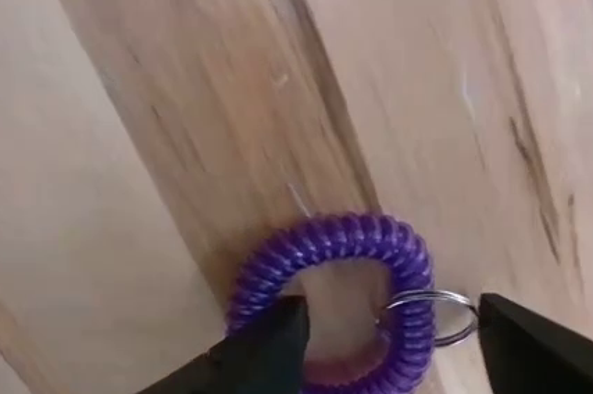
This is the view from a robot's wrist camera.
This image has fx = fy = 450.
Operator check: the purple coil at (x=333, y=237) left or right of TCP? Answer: left
